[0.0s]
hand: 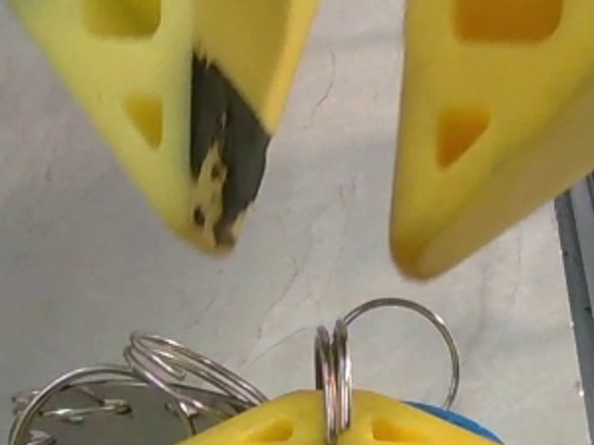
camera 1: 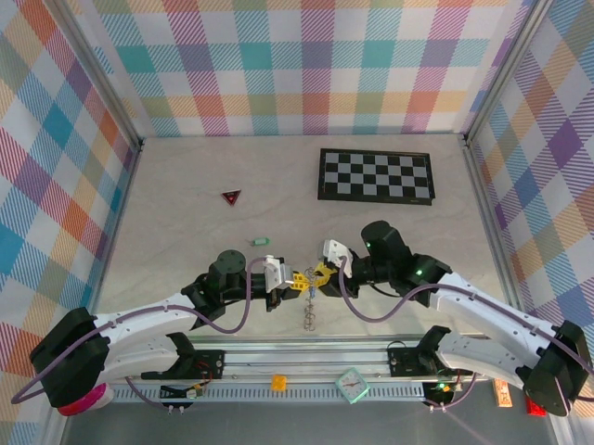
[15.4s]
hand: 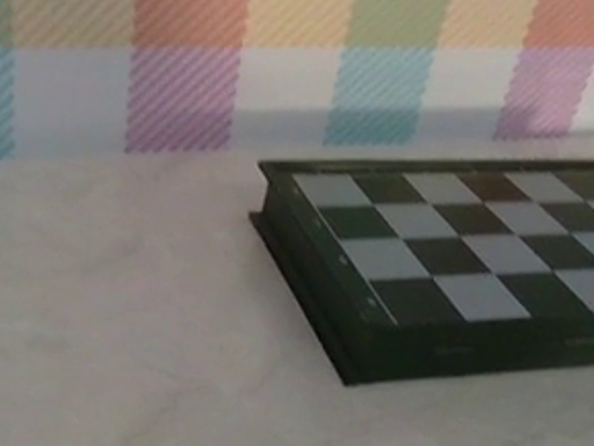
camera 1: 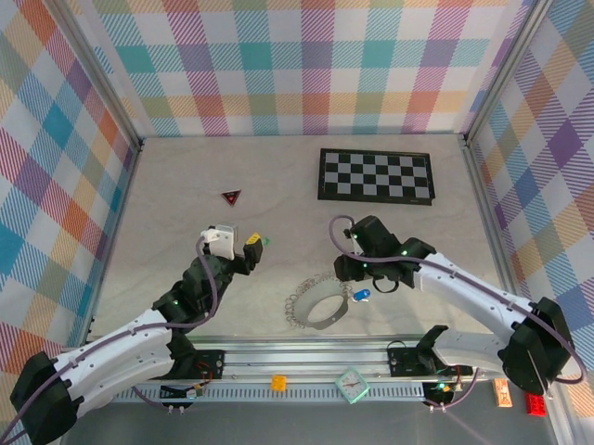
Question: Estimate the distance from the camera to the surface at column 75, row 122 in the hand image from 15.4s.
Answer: 608 millimeters

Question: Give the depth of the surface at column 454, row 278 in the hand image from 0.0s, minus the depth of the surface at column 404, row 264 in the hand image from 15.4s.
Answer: -148 millimeters

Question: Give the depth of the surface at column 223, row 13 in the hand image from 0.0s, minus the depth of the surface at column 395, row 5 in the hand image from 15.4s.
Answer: -592 millimeters

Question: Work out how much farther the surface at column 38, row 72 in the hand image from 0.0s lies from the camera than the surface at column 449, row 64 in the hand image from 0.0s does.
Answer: 385 millimeters

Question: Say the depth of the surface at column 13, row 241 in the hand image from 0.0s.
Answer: 358 millimeters

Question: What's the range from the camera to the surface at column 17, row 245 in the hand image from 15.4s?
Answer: 486 millimeters

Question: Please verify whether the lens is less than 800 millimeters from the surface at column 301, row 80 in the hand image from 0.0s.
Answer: yes

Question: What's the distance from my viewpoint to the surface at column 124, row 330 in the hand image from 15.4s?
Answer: 437 millimeters

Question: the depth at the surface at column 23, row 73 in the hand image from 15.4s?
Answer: 573 millimeters

